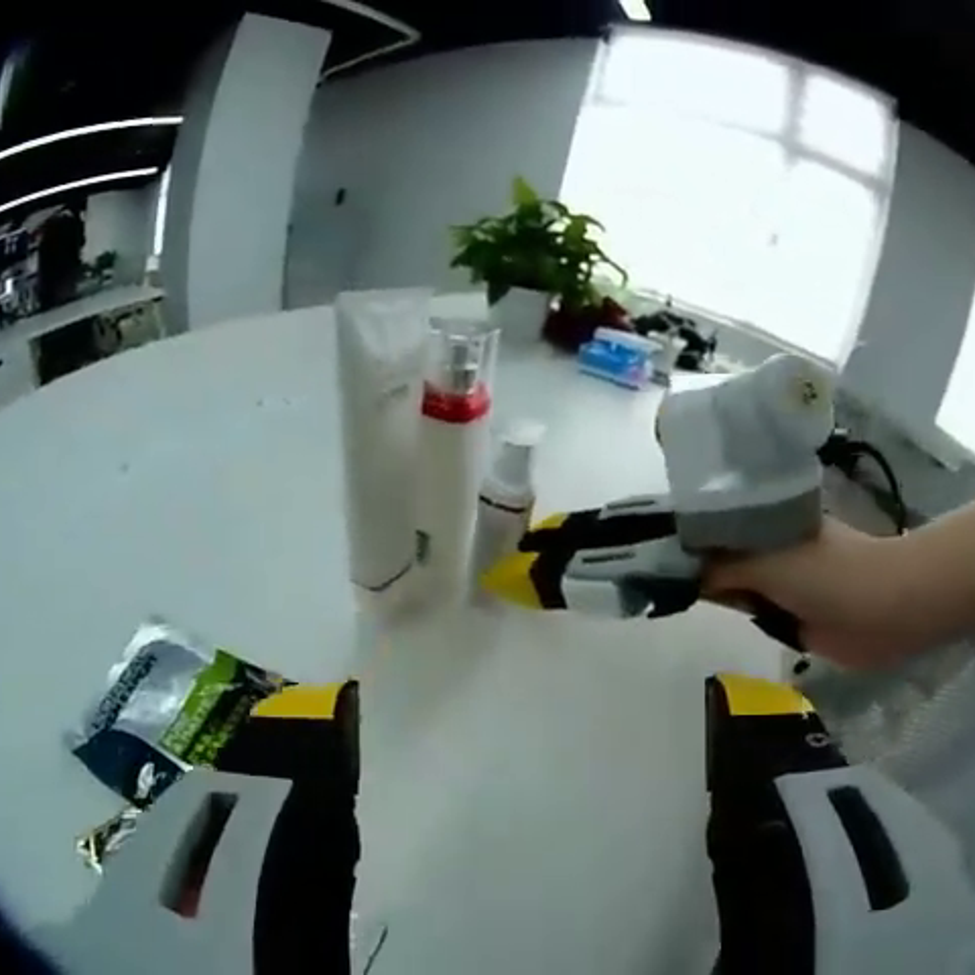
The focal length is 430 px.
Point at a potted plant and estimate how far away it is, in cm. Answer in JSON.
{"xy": [535, 254], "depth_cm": 78.2}
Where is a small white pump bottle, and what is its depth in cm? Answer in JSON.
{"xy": [506, 508], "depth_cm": 23.0}
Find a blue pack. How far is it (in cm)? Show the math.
Position in the image: (616, 360)
Edge pixels: (583, 345), (653, 368)
Size in pixels = √((653 − 583)² + (368 − 345)²) = 74 px
Actual size ≈ 14.2 cm
Depth = focal length × actual size / size in pixels = 430 × 14.2 / 74 = 82.5 cm
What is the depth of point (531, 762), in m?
0.189
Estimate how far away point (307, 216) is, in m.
2.401
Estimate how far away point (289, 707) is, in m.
0.086
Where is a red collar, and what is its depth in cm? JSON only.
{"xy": [456, 405], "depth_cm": 22.0}
